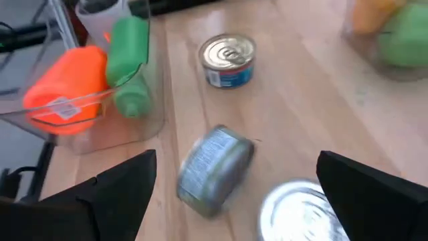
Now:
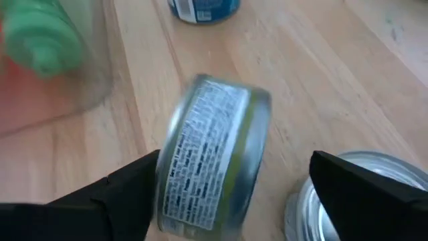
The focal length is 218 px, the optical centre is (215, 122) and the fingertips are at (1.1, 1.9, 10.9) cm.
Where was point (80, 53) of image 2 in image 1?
[149, 105]
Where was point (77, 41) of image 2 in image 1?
[149, 99]
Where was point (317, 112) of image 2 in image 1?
[294, 153]
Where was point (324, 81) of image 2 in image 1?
[303, 133]
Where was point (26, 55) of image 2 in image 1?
[122, 106]
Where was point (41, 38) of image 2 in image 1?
[132, 98]
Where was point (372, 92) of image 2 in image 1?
[336, 142]
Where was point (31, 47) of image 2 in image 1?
[126, 103]
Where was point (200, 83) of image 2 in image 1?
[215, 130]
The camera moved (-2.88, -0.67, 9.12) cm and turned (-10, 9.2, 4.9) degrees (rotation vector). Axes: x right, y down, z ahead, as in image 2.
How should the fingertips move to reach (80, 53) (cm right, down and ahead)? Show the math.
In image 1: (149, 105)
Lens distortion: small
With the camera's turn undone = (149, 105) rotated by (10, -9.2, -4.9) degrees = (103, 71)
Parallax in x = 103 - 80 = 23 px
Pixels from centre = 103 - 215 = -112 px
Depth = (focal length * move right - pixels from centre * move ahead) / parallax = (218 * (-2.88) - (-112) * 9.12) / 23 = (-627.84 - (-1021.44)) / 23 = 393.6 / 23 = 17.1 cm
Right of the camera: about -10.8 cm
Down from the camera: about -5.5 cm
Offset = (right, down, depth) - fingertips = (-10.8, -5.5, 17.1) - (1.1, 1.9, 10.9) = (-11.9, -7.4, 6.2) cm
Would the fingertips close on that exact spot? no
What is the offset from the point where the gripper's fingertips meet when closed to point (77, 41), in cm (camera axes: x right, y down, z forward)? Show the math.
In image 1: (149, 99)
Lens distortion: small
With the camera's turn undone = (149, 99) rotated by (10, -9.2, -4.9) degrees = (102, 64)
Parallax in x = 102 - 77 = 25 px
Pixels from centre = 102 - 215 = -113 px
Depth = (focal length * move right - pixels from centre * move ahead) / parallax = (218 * (-2.88) - (-113) * 9.12) / 25 = (-627.84 - (-1030.56)) / 25 = 402.72 / 25 = 16.1 cm
Right of the camera: about -10.4 cm
Down from the camera: about -6.0 cm
Offset = (right, down, depth) - fingertips = (-10.4, -6.0, 16.1) - (1.1, 1.9, 10.9) = (-11.5, -7.9, 5.2) cm
Would the fingertips close on that exact spot? no
